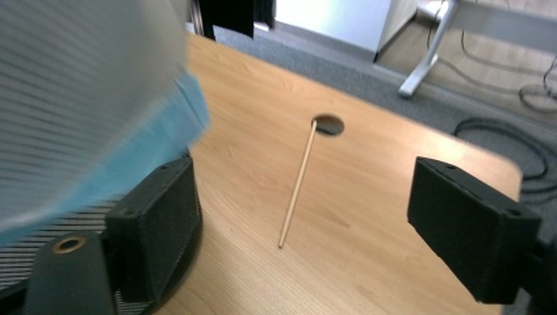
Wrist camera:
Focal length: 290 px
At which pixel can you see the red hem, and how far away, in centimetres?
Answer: The camera can't see the red hem from here.
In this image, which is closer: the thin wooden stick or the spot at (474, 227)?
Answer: The spot at (474, 227) is nearer the lens.
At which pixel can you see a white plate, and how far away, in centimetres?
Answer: I can't see the white plate here.
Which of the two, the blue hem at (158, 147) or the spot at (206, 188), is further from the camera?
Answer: The spot at (206, 188), it's more distant.
